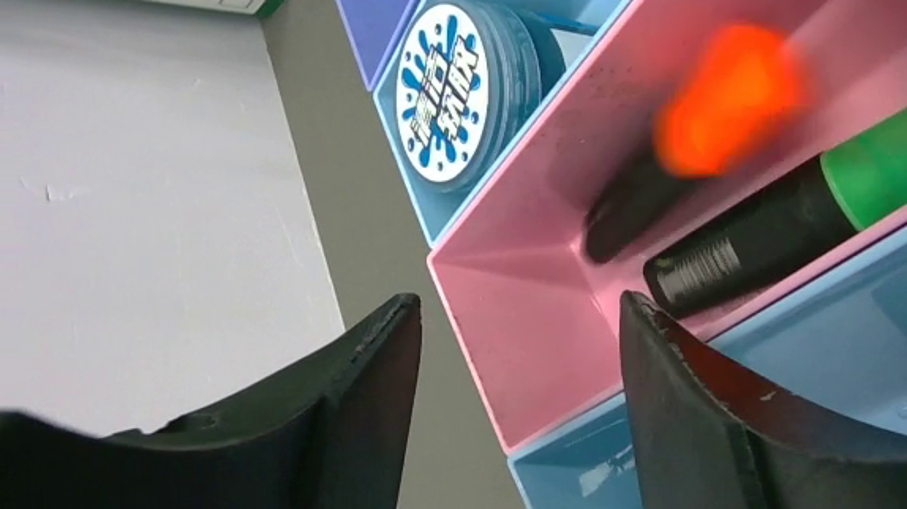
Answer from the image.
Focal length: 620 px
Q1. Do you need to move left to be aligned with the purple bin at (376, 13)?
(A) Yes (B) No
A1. (A) Yes

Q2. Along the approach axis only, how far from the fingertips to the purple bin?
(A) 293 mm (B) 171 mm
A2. (B) 171 mm

